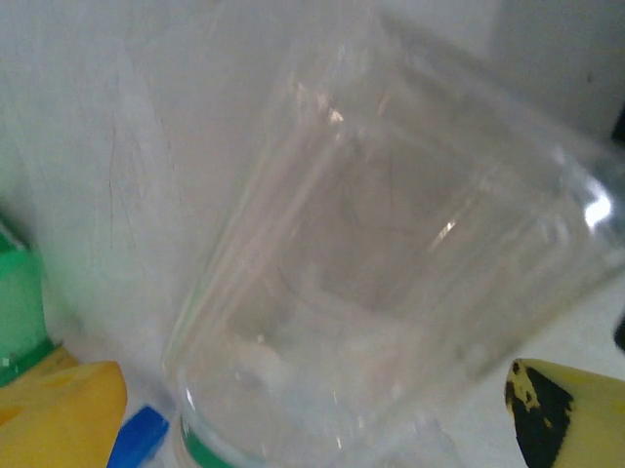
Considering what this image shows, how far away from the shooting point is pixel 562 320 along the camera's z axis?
11.1 cm

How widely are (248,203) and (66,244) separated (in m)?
0.10

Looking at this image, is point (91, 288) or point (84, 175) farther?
point (91, 288)

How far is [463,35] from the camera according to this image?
9.0 cm

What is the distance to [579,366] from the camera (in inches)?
4.51

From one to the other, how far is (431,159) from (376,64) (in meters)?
0.03

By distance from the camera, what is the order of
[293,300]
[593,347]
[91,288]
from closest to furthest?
[593,347], [293,300], [91,288]

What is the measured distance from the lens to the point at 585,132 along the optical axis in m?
0.09

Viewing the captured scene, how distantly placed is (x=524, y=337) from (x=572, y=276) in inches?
0.97

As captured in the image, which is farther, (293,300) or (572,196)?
(293,300)

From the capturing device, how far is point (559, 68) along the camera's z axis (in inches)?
3.38

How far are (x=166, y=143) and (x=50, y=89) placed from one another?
0.170ft

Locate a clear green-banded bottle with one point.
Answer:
(391, 244)

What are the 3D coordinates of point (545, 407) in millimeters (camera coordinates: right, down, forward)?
(49, 35, 78)

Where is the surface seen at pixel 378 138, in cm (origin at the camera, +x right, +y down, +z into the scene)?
(2.0, -2.7, 10.7)

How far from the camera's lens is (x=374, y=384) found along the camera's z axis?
0.482 ft

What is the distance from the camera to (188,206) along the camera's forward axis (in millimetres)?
141

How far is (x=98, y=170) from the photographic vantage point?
0.490ft
